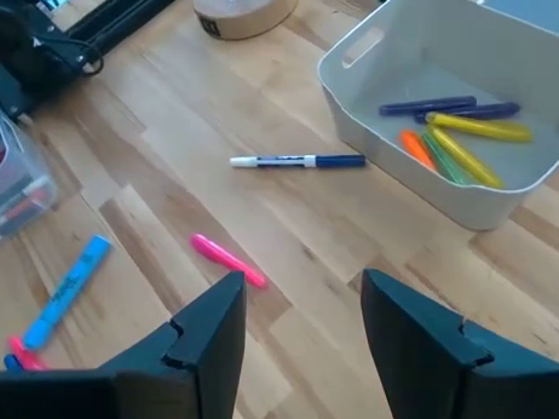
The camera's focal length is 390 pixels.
Prompt: Suppose I rotate this shot 90° counterclockwise to make it portrait. Will the pink marker seen at (208, 248) sit higher or lower in the frame than the blue marker seen at (98, 247)?
Response: Higher

Prompt: Horizontally in the camera view, the space between the pink marker seen at (208, 248) and the blue marker seen at (98, 247) lies on which side of the blue marker seen at (98, 247), right or left?
Response: Right

Prompt: Ranking the objects by how close they appear to the image's bottom edge, closest first, does the pink marker seen at (208, 248) rank above the purple marker seen at (434, 104)?
Response: Yes

Prompt: Which direction, left or right, do you sweep the purple marker seen at (434, 104) to get it farther from the gripper, as the camera sees it?
Response: Right

